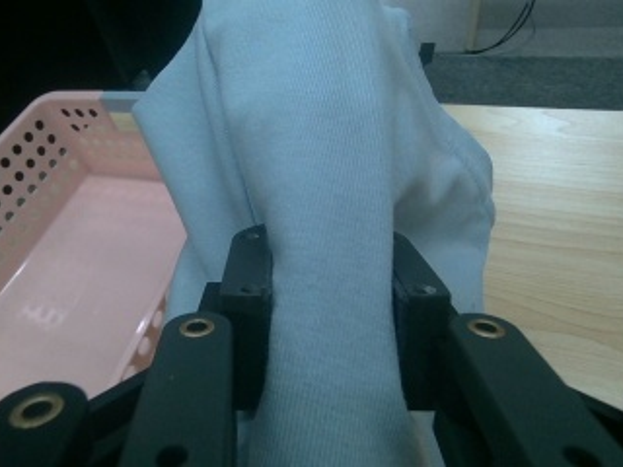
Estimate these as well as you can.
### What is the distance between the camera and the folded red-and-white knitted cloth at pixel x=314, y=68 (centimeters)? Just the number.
No folded red-and-white knitted cloth in this image

### Please tell me the depth of the blue cloth at pixel x=328, y=244 as seen from the camera. Measure in centimeters. Just the number.
8.4

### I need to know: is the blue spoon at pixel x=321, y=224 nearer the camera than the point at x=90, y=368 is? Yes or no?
Can't see any blue spoon

### Identify the one closer to the camera: the point at x=536, y=277 or the point at x=616, y=20.
point at x=536, y=277

